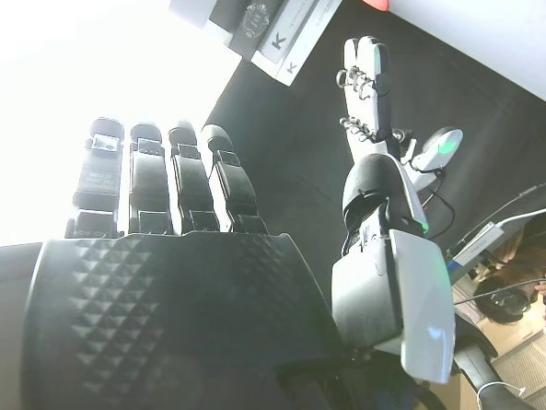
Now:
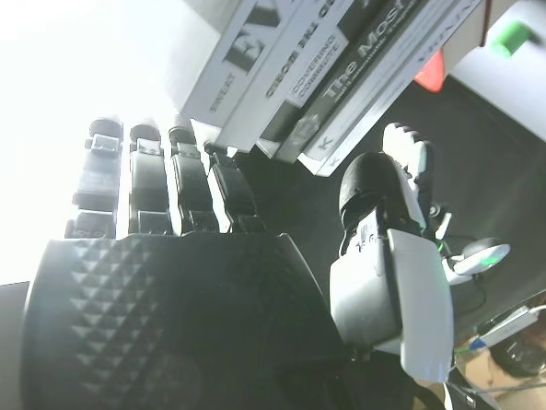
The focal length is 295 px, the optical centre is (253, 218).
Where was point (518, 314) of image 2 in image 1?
[486, 230]
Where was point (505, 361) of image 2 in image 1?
[491, 308]
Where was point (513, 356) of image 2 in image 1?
[498, 302]
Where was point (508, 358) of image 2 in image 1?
[494, 305]
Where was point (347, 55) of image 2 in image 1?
out of view
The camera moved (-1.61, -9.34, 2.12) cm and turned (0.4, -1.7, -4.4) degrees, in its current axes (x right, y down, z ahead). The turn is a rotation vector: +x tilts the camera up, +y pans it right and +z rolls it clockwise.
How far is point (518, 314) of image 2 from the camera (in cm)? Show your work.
Same point in image 1: (486, 230)
Lens distortion: too large to triangulate
Estimated depth ≈ 42.1 cm
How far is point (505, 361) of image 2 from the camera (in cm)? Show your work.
Same point in image 1: (491, 308)
Lens distortion: too large to triangulate
Estimated depth ≈ 90.0 cm
